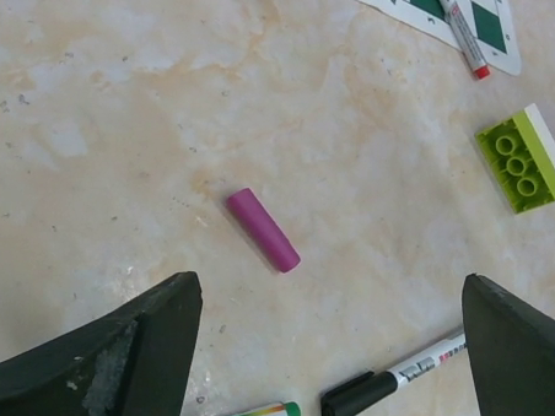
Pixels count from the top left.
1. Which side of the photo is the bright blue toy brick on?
The right, but it is lime green
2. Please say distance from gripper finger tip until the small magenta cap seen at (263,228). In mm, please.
89 mm
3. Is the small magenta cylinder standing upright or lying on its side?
Lying on its side
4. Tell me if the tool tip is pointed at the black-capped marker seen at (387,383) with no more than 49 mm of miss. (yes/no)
No
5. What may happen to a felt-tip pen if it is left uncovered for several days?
Its ink may dry out
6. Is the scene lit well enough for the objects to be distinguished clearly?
Yes, it is adequately lit
